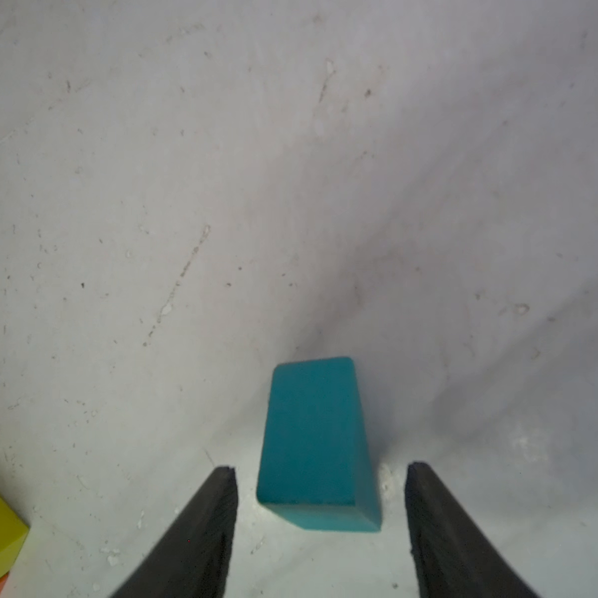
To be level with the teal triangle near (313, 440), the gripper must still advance 1.0 centimeters.
